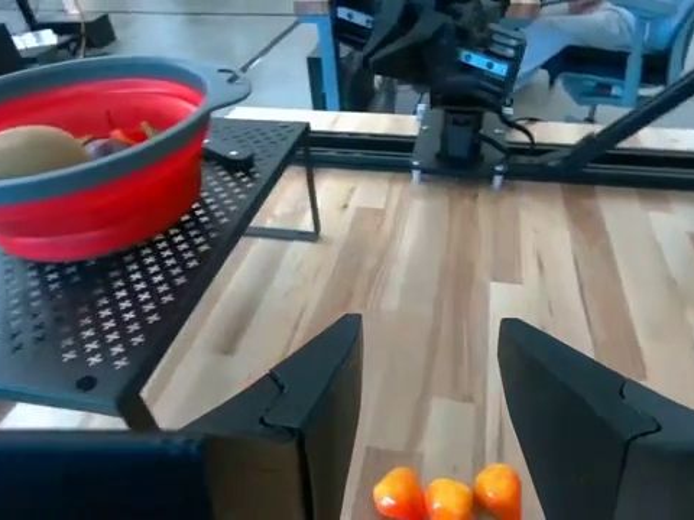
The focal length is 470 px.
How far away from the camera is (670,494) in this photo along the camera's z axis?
0.158 feet

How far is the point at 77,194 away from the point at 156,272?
70mm

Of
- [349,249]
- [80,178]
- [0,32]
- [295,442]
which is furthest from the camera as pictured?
[0,32]

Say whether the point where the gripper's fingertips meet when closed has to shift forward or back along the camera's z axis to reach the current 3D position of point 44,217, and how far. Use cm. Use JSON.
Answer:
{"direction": "forward", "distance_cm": 16.6}

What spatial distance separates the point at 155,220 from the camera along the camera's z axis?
0.320m

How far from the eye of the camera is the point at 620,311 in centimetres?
42.8

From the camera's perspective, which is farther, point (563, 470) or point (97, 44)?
point (97, 44)

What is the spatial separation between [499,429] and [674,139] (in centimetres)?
58.6

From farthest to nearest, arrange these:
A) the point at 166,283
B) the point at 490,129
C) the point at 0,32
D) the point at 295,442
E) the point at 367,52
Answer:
the point at 0,32, the point at 490,129, the point at 367,52, the point at 166,283, the point at 295,442

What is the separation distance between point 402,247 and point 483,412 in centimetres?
21.9

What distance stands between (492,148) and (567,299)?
266 millimetres

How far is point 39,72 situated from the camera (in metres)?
0.380

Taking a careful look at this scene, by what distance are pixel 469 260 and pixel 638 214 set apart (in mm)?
233

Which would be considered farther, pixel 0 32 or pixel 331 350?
pixel 0 32

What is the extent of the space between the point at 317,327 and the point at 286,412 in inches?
15.29

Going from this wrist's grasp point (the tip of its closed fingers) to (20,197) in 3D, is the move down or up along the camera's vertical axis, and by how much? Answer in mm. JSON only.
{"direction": "up", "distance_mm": 52}

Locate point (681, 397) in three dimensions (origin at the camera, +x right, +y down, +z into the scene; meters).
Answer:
(0.271, 0.112, 0.353)

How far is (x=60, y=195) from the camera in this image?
0.262 meters

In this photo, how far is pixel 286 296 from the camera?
48.5 centimetres

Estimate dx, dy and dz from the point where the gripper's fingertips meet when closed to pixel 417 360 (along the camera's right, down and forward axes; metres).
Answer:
(0.042, 0.069, 0.300)

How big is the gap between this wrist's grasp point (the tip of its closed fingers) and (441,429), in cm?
27.7

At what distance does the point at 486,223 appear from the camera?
553mm

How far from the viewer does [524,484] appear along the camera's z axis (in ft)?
1.040

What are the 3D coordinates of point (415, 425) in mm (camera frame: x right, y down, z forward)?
(54, 129, 361)

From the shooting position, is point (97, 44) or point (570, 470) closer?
point (570, 470)

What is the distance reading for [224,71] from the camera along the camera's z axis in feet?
1.197

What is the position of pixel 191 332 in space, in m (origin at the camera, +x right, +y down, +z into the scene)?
(-0.146, 0.069, 0.457)
